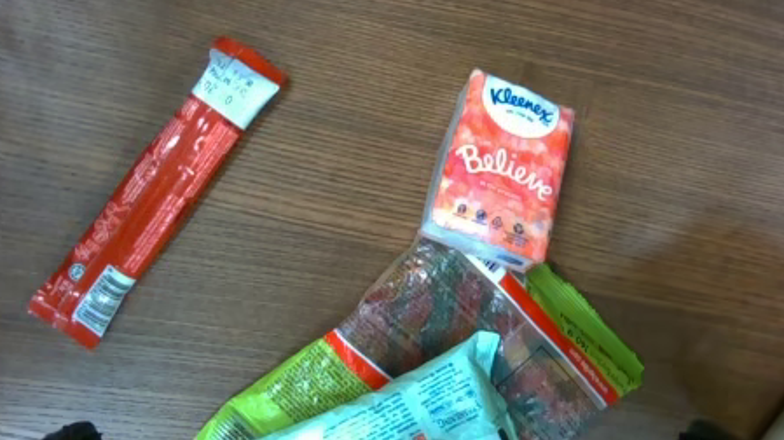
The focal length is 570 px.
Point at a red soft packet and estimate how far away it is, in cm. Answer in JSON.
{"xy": [81, 295], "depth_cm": 25.2}
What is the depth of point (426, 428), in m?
0.237
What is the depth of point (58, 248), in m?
0.256
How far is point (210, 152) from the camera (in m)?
0.247
